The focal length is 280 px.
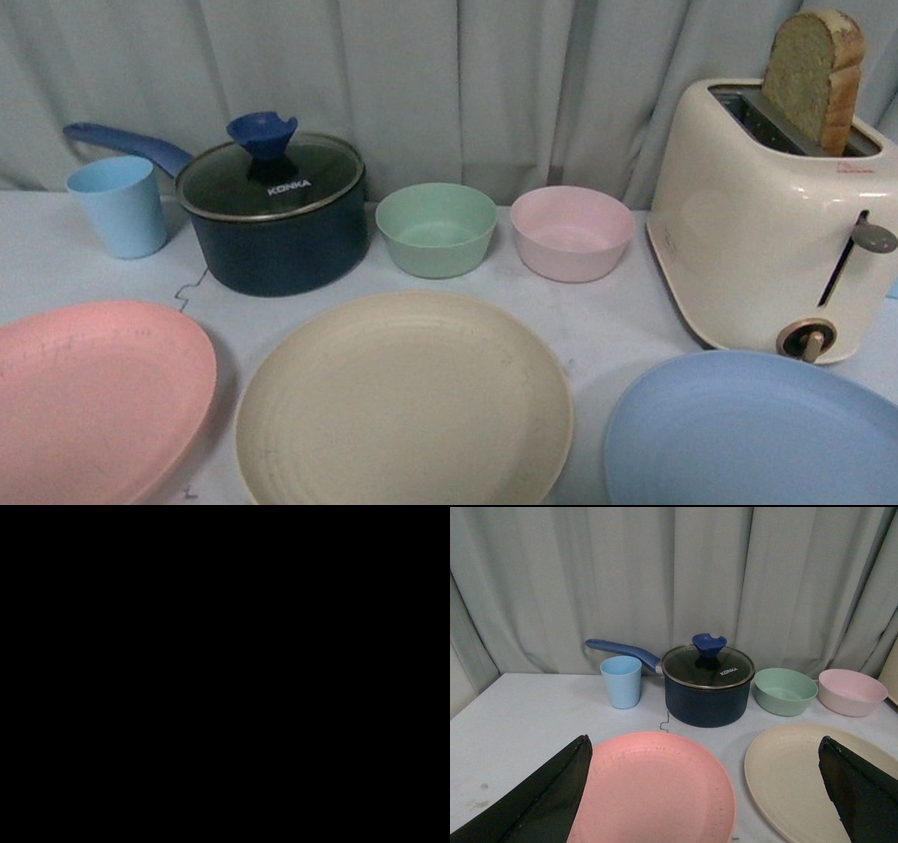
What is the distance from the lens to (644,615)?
551 millimetres

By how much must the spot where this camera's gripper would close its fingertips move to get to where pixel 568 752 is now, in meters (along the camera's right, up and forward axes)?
(-0.042, -0.001, -0.015)

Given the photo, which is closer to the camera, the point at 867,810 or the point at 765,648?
the point at 867,810

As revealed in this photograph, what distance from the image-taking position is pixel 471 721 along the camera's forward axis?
0.52m

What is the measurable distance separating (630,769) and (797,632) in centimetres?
42.5

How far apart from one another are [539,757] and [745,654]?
404mm

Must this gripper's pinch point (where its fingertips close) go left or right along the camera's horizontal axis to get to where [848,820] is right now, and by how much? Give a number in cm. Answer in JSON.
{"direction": "right", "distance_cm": 4.4}

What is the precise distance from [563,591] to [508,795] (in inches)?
20.32

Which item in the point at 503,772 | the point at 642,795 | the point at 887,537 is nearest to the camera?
the point at 642,795

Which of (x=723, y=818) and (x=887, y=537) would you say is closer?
(x=723, y=818)

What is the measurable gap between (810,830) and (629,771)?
246 mm

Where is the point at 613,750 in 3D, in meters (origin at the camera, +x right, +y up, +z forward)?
(-0.091, -0.109, 0.423)

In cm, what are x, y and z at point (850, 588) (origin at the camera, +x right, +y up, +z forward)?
(32.4, 16.6, 50.6)

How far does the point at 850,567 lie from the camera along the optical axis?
49.1cm

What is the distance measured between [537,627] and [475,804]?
0.35 metres

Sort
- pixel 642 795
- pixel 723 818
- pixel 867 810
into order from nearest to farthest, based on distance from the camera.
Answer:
pixel 867 810, pixel 723 818, pixel 642 795

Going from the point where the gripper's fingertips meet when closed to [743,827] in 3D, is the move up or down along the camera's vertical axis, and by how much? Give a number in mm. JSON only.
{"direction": "down", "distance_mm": 160}

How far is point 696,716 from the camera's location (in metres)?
0.49

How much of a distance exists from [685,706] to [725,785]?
164 millimetres

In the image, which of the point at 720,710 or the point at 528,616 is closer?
the point at 720,710

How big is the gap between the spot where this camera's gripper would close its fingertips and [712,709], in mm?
379

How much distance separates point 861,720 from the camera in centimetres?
52.3

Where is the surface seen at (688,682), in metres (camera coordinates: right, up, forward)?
(0.025, -0.005, 0.461)

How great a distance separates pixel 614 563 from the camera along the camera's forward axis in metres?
0.49

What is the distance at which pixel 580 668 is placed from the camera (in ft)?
2.10

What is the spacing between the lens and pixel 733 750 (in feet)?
1.49

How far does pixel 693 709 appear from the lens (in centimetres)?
48.2
